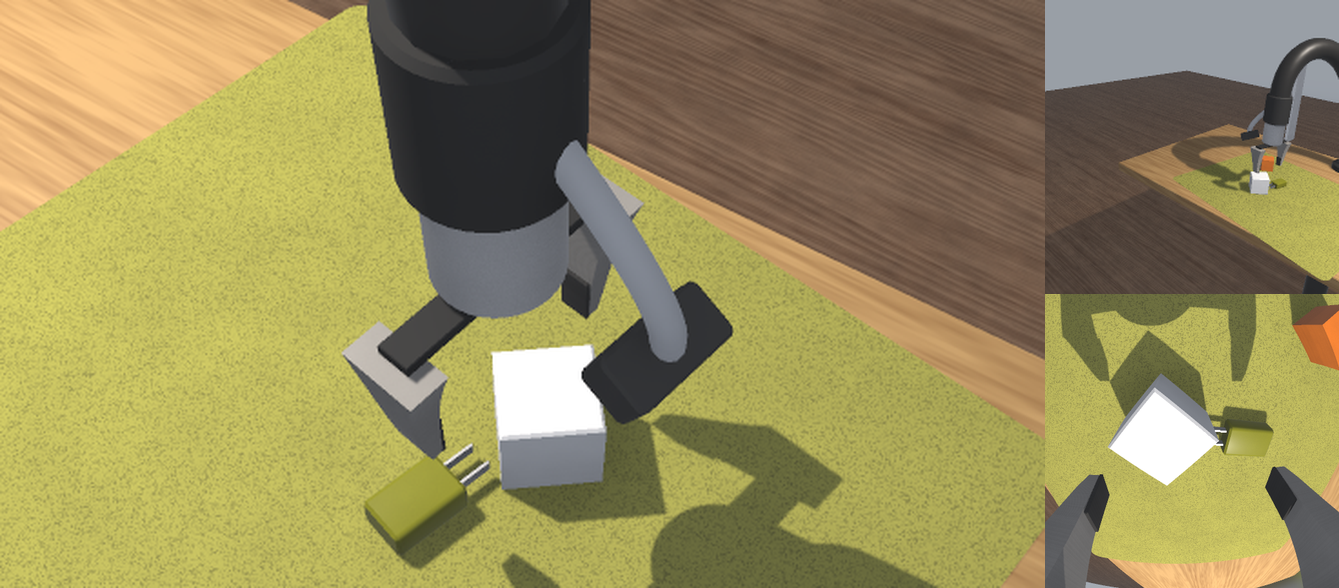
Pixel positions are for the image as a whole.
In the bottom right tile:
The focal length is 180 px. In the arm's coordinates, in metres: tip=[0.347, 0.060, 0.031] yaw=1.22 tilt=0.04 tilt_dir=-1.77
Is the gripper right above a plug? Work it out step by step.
Plug: at (1245, 437)
Where the gripper would land: (1188, 459)
Error right in the image ≈ 0.048 m
Error up in the image ≈ -0.003 m
Image right, in the arm's axes = (cos(yaw), sin(yaw)) = (cos(1.22), sin(1.22)) = (0.344, 0.939)
Image up, in the arm's axes = (-sin(yaw), cos(yaw)) = (-0.939, 0.344)
Move = error right · image right + error up · image up = 0.048 · (0.344, 0.939) + (-0.003) · (-0.939, 0.344) = (0.019, 0.044) m
Goal = tip + move = (0.347, 0.060) + (0.019, 0.044) = (0.366, 0.104) m
Length of the move = √(0.019² + 0.044²) = 0.048 m
Lined up (within 0.02 m)? 0.048 ≥ 0.02, so no
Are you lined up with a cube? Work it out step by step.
Cube: at (1329, 335)
Where the gripper would land: (1188, 459)
Error right in the image ≈ 0.098 m
Error up in the image ≈ 0.086 m
Image right, in the arm's axes = (cos(yaw), sin(yaw)) = (cos(1.22), sin(1.22)) = (0.344, 0.939)
Image up, in the arm's axes = (-sin(yaw), cos(yaw)) = (-0.939, 0.344)
Move = error right · image right + error up · image up = 0.098 · (0.344, 0.939) + 0.086 · (-0.939, 0.344) = (-0.047, 0.122) m
Goal = tip + move = (0.347, 0.060) + (-0.047, 0.122) = (0.300, 0.182) m
Length of the move = √((-0.047)² + 0.122²) = 0.131 m
Lined up (within 0.02 m)? 0.131 ≥ 0.02, so no
